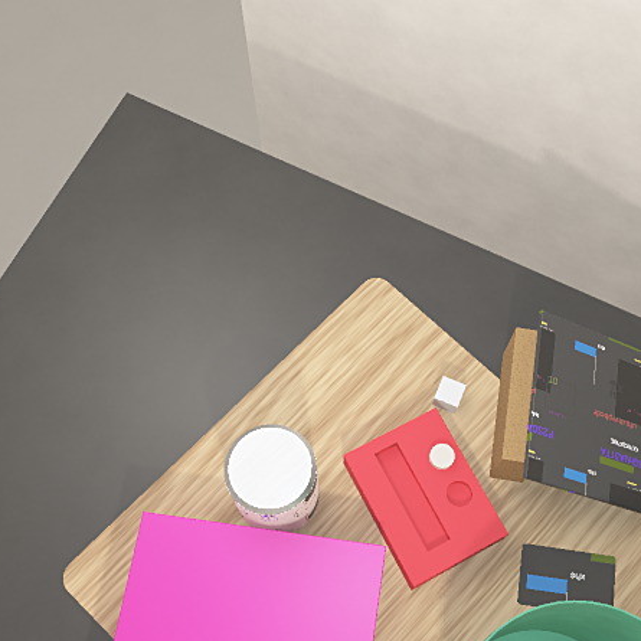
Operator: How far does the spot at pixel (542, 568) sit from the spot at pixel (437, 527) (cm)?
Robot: 10.3cm
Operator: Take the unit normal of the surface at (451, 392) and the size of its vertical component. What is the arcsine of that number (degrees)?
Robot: 90°
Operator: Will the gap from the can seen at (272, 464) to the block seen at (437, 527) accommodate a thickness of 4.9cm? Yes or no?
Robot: no
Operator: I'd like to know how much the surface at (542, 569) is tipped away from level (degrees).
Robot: 0°
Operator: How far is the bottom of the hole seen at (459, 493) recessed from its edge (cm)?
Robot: 0.9cm
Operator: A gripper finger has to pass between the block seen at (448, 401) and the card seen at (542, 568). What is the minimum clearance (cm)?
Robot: 13.5cm
